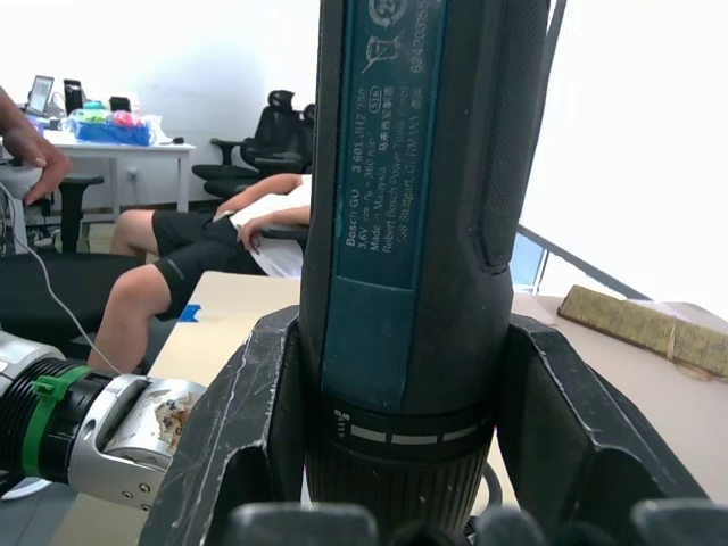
How far away from the viewer does the spot at x=342, y=316 sit?
A) 12.6 cm B) 6.9 cm
=> B
distance camera the spot at x=399, y=444
A) 1.2 cm B) 7.3 cm C) 2.2 cm D) 4.0 cm
=> B
Between the spot at x=372, y=170 and the spot at x=637, y=317, which is further from where the shot was taken?
A) the spot at x=372, y=170 B) the spot at x=637, y=317
=> B
How far would I have to move to get from the spot at x=400, y=378 to the spot at x=151, y=307 in a straight line?
A) 194.3 cm B) 124.9 cm
=> B
depth from camera for the spot at x=400, y=378
A) 6.9 cm B) 13.8 cm
=> A
